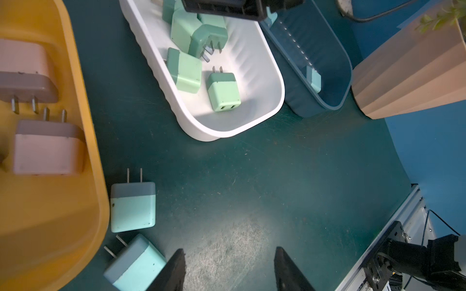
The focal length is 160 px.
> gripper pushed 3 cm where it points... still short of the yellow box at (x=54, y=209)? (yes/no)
yes
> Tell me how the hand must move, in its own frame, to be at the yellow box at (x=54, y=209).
6.6 in left, 1.0 in down, 2.1 in forward
